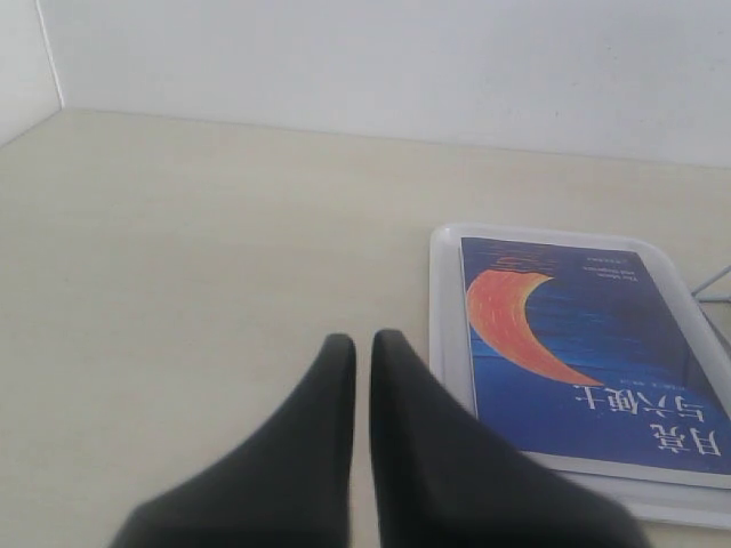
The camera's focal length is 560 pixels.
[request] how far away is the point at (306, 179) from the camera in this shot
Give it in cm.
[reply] 59.1 cm
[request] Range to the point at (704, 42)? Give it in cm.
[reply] 58.8 cm
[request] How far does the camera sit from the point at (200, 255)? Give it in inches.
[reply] 18.5 in
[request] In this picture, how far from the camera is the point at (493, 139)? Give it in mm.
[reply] 676 mm
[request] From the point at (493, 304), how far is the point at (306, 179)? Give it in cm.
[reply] 25.7 cm
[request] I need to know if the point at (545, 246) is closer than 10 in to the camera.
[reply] no
